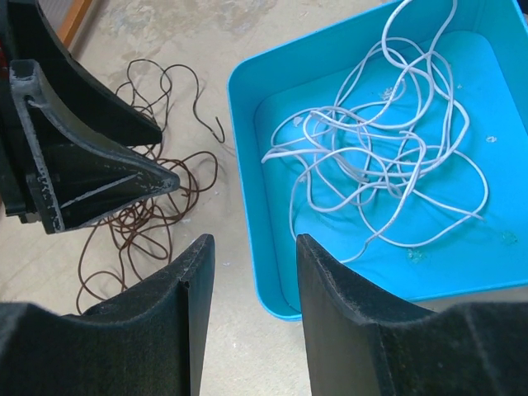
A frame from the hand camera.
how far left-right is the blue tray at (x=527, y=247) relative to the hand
Right by 168 mm.
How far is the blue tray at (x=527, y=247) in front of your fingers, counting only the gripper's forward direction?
Around 34 mm.
